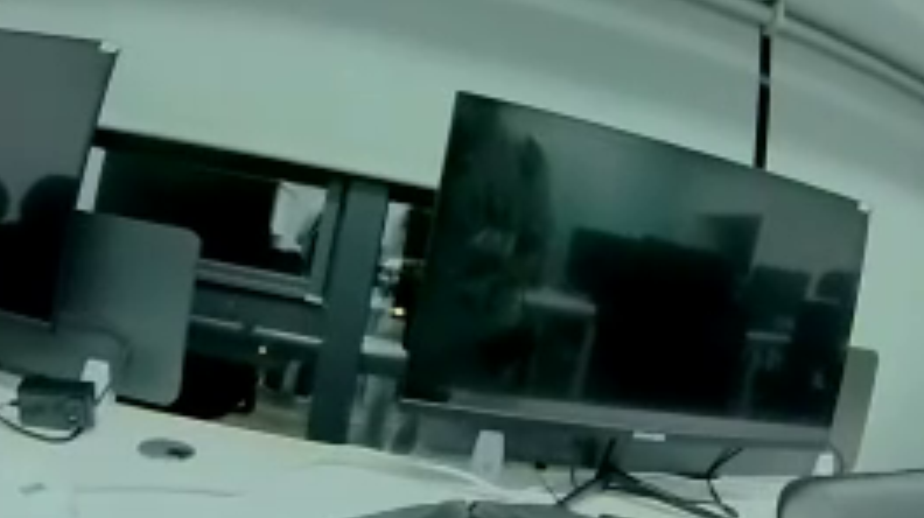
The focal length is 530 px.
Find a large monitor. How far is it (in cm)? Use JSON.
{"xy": [628, 288], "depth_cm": 58.5}
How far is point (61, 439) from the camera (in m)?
0.481
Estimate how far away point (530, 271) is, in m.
0.569
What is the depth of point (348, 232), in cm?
97.8
